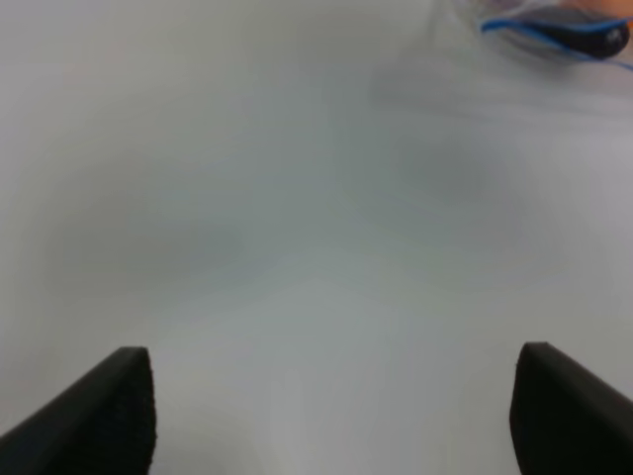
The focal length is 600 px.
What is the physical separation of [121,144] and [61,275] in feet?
0.441

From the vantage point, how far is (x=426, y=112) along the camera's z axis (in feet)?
1.864

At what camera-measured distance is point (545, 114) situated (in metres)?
0.572

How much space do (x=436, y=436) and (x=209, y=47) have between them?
0.425m

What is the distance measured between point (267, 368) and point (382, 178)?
197 millimetres

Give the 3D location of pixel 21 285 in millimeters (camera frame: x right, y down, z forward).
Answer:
(-216, 38, 446)

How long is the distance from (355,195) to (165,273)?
0.167 metres

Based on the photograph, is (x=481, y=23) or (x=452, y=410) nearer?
(x=452, y=410)

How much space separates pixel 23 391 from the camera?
0.398m

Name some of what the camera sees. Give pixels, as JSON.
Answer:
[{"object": "clear rectangular plastic zip bag", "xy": [515, 29]}]

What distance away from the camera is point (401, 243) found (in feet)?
1.565

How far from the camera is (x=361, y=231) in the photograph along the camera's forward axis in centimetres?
48.3

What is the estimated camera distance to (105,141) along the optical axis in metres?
0.530

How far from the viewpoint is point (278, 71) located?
1.932 feet

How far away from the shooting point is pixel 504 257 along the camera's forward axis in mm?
471

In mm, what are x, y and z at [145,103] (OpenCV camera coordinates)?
(-156, -120, 557)

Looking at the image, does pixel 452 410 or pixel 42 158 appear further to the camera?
pixel 42 158

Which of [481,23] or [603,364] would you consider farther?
[481,23]
